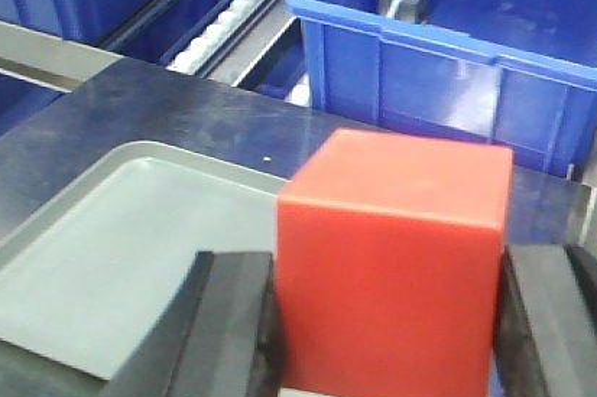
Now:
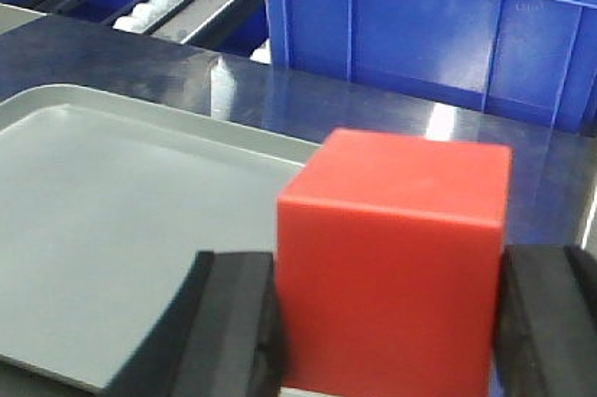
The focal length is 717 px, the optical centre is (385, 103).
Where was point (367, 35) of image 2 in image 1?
[391, 90]
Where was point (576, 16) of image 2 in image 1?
[564, 92]
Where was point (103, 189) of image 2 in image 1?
[183, 239]
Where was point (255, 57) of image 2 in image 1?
[295, 94]
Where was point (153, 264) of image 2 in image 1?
hidden
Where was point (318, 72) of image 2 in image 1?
[350, 115]
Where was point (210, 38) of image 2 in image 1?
[257, 76]
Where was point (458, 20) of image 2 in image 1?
[467, 86]
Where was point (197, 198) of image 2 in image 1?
[255, 247]
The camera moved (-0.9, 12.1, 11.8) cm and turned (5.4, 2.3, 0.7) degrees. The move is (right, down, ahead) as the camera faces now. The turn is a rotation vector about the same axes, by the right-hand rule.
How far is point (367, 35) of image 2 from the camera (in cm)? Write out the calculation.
In image 1: (391, 90)
Lens distortion: small
Without the rotation = (391, 90) rotated by (-5.4, -2.3, -0.7) degrees = (362, 158)
Parallax in y = 158 - 35 = 123 px
Pixels from centre = 158 - 103 = 55 px
Depth = (focal length · move down - pixels from centre · move ahead) / parallax = (717 · 12.1 - 55 · 11.8) / 123 = (8675.7 - 649) / 123 = 8026.7 / 123 = 65.3 cm
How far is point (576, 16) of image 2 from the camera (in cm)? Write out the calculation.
In image 1: (564, 92)
Lens distortion: small
Without the rotation = (564, 92) rotated by (-5.4, -2.3, -0.7) degrees = (534, 157)
Parallax in y = 157 - 16 = 141 px
Pixels from centre = 157 - 103 = 54 px
Depth = (focal length · move down - pixels from centre · move ahead) / parallax = (717 · 12.1 - 54 · 11.8) / 141 = (8675.7 - 637.2) / 141 = 8038.5 / 141 = 57.0 cm
